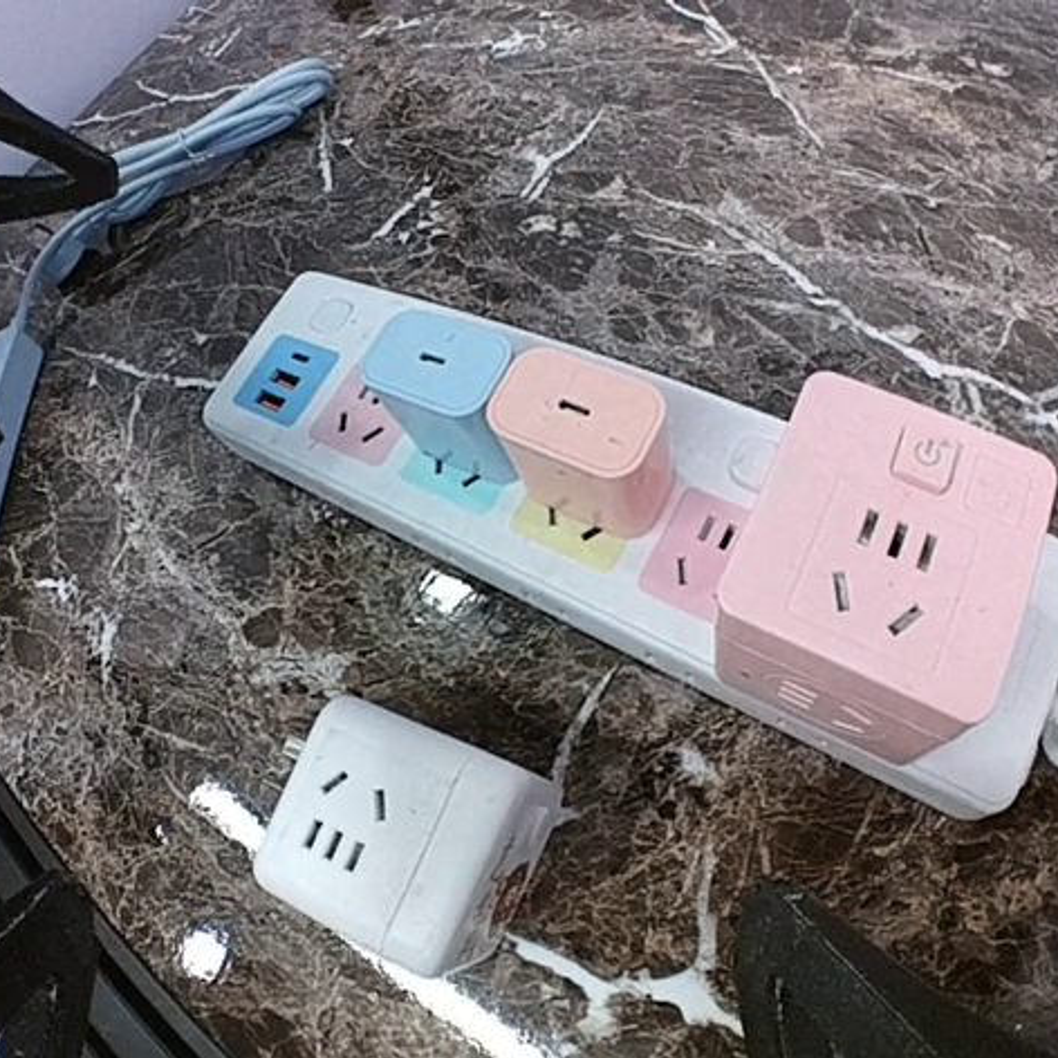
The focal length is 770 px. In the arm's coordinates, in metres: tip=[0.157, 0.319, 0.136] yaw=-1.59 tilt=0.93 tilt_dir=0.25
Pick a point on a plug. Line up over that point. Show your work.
Plug: at (404, 839)
Where the gripper would land: (572, 898)
Error right in the image ≈ -0.029 m
Error up in the image ≈ 0.016 m
Image right, in the arm's axes = (cos(yaw), sin(yaw)) = (cos(-1.59), sin(-1.59)) = (-0.019, -1.000)
Image up, in the arm's axes = (-sin(yaw), cos(yaw)) = (1.000, -0.019)
Move = error right · image right + error up · image up = -0.029 · (-0.019, -1.000) + 0.016 · (1.000, -0.019) = (0.017, 0.029) m
Target = tip + move = (0.157, 0.319) + (0.017, 0.029) = (0.174, 0.348) m
Distance to move = √(0.017² + 0.029²) = 0.034 m
Already lined up (within 0.02 m)? 0.034 ≥ 0.02, so no
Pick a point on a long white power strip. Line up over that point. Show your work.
Long white power strip: at (335, 442)
Where the gripper would land: (572, 898)
Error right in the image ≈ -0.065 m
Error up in the image ≈ 0.147 m
Image right, in the arm's axes = (cos(yaw), sin(yaw)) = (cos(-1.59), sin(-1.59)) = (-0.019, -1.000)
Image up, in the arm's axes = (-sin(yaw), cos(yaw)) = (1.000, -0.019)
Move = error right · image right + error up · image up = -0.065 · (-0.019, -1.000) + 0.147 · (1.000, -0.019) = (0.148, 0.062) m
Target = tip + move = (0.157, 0.319) + (0.148, 0.062) = (0.305, 0.381) m
Distance to move = √(0.148² + 0.062²) = 0.160 m
Already lined up (within 0.02 m)? 0.160 ≥ 0.02, so no
